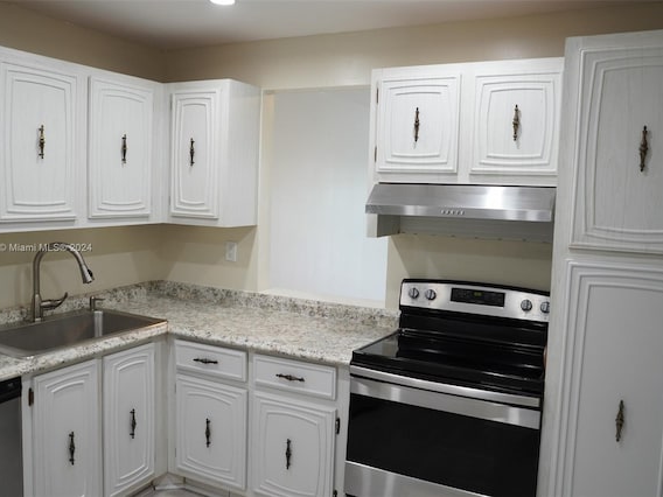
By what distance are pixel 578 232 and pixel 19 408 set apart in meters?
2.13

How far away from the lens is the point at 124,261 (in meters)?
3.55

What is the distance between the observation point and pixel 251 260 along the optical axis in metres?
3.53

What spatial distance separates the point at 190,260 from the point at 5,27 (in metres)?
1.56

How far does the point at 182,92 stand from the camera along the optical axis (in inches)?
127

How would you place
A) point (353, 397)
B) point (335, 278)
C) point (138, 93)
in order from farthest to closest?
point (335, 278) > point (138, 93) > point (353, 397)

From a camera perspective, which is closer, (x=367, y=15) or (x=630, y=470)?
(x=630, y=470)

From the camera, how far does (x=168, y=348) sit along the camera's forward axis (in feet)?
9.95

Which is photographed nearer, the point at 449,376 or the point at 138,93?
the point at 449,376

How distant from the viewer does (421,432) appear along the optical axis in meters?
2.44

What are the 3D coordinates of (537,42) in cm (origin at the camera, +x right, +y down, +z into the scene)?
(90, -90, 275)

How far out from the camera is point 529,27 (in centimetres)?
276

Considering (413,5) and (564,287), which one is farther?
(413,5)

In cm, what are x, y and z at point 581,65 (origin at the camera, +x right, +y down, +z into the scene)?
(85, -62, 213)

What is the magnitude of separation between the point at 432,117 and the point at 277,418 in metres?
1.48

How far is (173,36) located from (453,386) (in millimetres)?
2333

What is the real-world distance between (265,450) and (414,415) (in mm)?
763

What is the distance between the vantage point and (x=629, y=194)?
6.91 ft

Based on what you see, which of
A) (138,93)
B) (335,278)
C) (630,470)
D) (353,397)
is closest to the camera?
(630,470)

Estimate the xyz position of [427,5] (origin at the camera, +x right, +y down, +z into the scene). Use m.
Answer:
(0.41, -1.04, 2.67)

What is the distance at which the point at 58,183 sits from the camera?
108 inches

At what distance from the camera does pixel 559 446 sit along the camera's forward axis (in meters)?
2.27

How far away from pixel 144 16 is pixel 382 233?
1.54 metres
